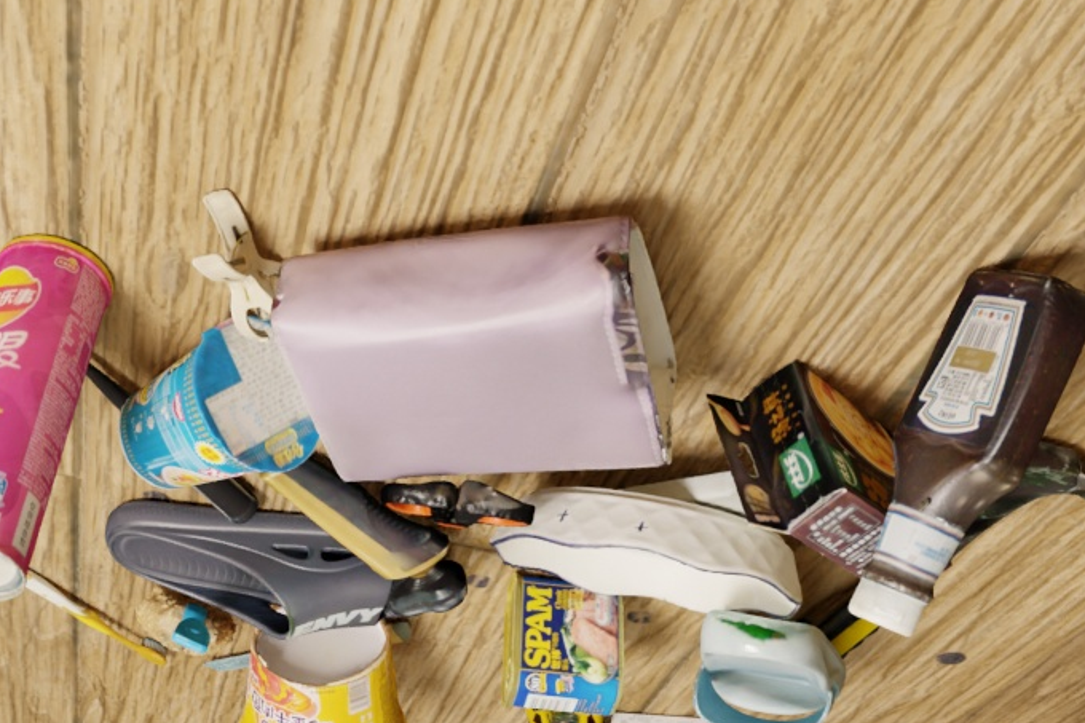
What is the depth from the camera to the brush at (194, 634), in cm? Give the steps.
Edges: (138, 602), (246, 651)
Actual size parallel to the image plane ≈ 8.9 cm
Size in the image = √((246 - 138)² + (651 - 602)²) = 119 px
Focal length ≈ 1460 px
Distance from the camera = focal length · actual size / size in the image = 1460 · 8.9 / 119 = 109.2 cm
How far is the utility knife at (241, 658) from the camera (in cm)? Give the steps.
Edges: (203, 664), (415, 630)
Actual size parallel to the image plane ≈ 18.3 cm
Size in the image = √((415 - 203)² + (664 - 630)²) = 215 px
Distance from the camera = focal length · actual size / size in the image = 1460 · 18.3 / 215 = 124.3 cm
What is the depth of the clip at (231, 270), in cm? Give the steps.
Edges: (212, 191), (266, 337)
Actual size parallel to the image plane ≈ 8.8 cm
Size in the image = √((266 - 212)² + (337 - 191)²) = 156 px
Distance from the camera = focal length · actual size / size in the image = 1460 · 8.8 / 156 = 82.4 cm
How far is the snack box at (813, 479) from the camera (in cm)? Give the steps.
Edges: (804, 361), (804, 544)
Actual size parallel to the image plane ≈ 10.7 cm
Size in the image = 544 - 361 = 183 px
Distance from the camera = focal length · actual size / size in the image = 1460 · 10.7 / 183 = 85.4 cm
